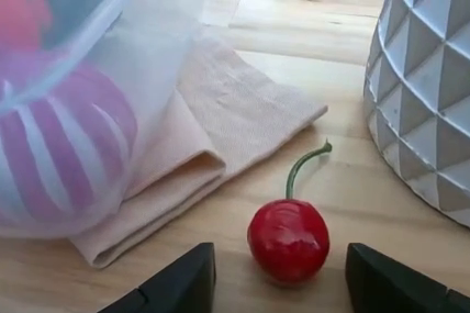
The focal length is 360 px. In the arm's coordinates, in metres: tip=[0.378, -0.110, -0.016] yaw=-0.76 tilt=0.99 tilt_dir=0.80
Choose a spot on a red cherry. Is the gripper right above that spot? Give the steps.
Red cherry: pixel (290, 238)
Where the gripper would land: (288, 259)
Offset right in the image ≈ -0.001 m
Offset up in the image ≈ -0.002 m
Image right, in the arm's axes = (cos(yaw), sin(yaw)) = (cos(-0.76), sin(-0.76)) = (0.725, -0.689)
Image up, in the arm's axes = (-sin(yaw), cos(yaw)) = (0.689, 0.725)
Move = offset right × image right + offset up × image up = -0.001 × (0.725, -0.689) + (-0.002) × (0.689, 0.725) = (-0.002, -0.001) m
Goal = tip + move = (0.378, -0.110) + (-0.002, -0.001) = (0.376, -0.111) m
Length of the move = √((-0.002)² + (-0.001)²) = 0.002 m
Lined up (within 0.02 m)? 0.002 < 0.02, so yes
